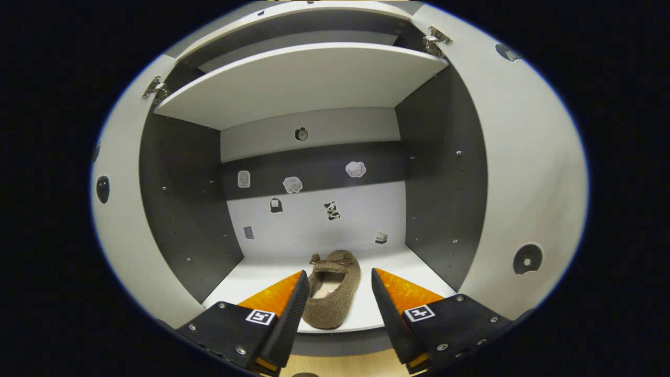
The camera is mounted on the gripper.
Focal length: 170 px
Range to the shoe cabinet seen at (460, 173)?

The shoe cabinet seen at (460, 173) sits about 20.9 centimeters away.

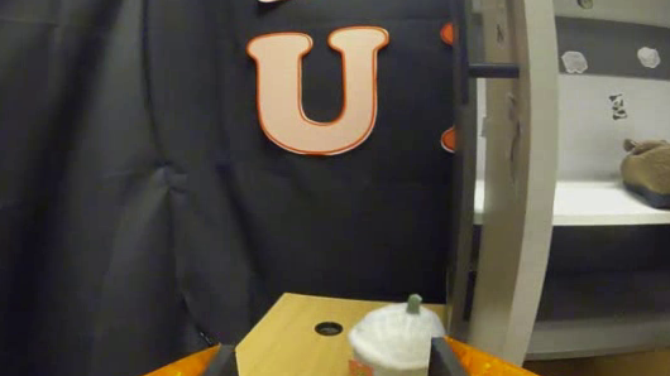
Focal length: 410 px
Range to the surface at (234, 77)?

The surface at (234, 77) sits about 98.6 centimeters away.

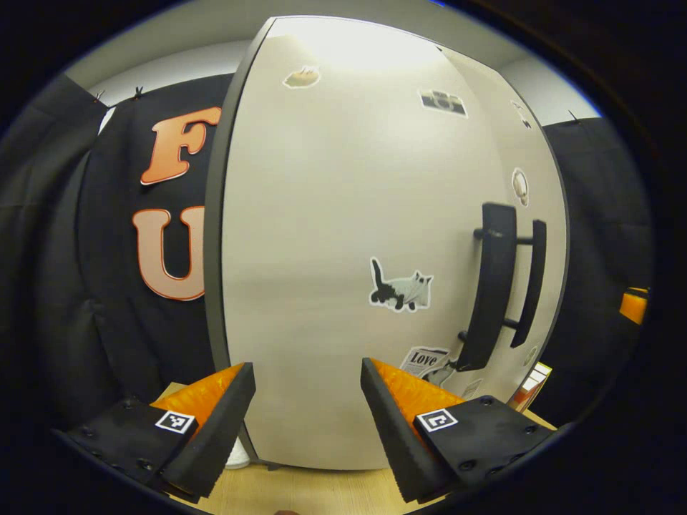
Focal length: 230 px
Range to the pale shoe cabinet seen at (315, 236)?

The pale shoe cabinet seen at (315, 236) sits about 17.5 centimeters away.

